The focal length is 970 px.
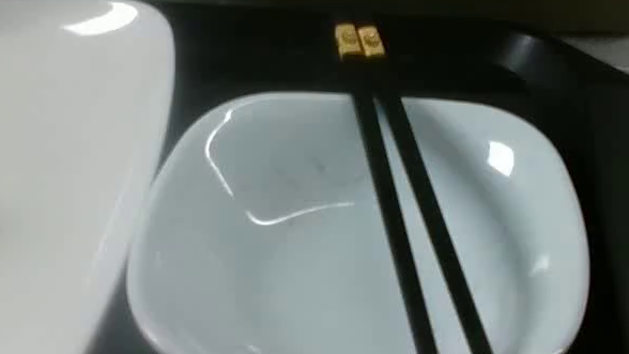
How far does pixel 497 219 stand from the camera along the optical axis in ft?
0.990

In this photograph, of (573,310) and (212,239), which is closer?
(573,310)

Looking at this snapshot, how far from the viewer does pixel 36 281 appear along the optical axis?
0.961ft

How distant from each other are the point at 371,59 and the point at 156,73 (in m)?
0.077

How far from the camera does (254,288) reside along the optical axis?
0.977ft

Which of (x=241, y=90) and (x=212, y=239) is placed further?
(x=241, y=90)

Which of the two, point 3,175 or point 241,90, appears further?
point 241,90

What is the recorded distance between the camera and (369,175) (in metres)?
0.324

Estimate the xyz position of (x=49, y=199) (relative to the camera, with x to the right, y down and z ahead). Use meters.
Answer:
(-0.086, 0.007, 0.321)

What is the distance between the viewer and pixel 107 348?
0.285 metres

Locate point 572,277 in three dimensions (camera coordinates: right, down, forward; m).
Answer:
(0.071, 0.028, 0.265)

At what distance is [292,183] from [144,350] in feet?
0.245

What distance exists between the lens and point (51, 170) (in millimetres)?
332

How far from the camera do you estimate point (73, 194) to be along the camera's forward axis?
0.319 meters

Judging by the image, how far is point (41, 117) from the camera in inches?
13.85

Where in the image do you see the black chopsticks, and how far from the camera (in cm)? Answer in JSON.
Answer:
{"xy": [403, 263], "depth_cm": 28.2}

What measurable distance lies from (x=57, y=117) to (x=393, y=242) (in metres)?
0.135

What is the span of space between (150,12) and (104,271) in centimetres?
12.4
